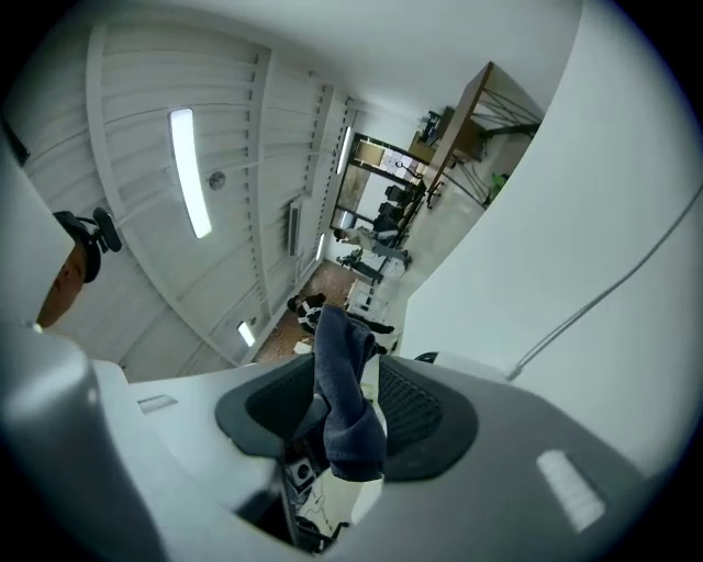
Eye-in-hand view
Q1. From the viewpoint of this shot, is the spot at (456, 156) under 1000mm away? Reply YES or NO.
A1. NO

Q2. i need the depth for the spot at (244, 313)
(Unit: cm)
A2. 356.0cm

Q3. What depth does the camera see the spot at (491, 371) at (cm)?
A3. 12.7cm

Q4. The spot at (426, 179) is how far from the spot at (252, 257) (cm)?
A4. 322.4cm

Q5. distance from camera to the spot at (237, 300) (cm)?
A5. 314.3cm

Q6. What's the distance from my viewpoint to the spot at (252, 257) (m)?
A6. 3.072m

